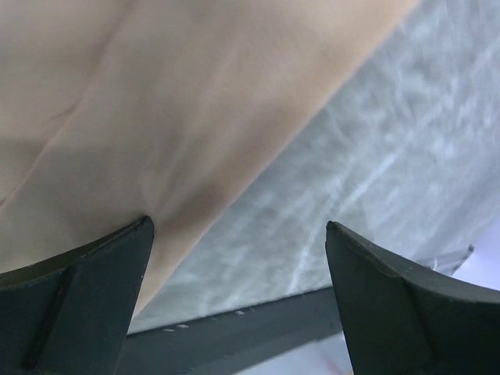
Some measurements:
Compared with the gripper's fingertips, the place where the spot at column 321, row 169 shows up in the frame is higher.
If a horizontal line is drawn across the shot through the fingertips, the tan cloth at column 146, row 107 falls above it.
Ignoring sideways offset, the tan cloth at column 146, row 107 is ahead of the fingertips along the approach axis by 0.6 inches.
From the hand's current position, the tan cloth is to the left.
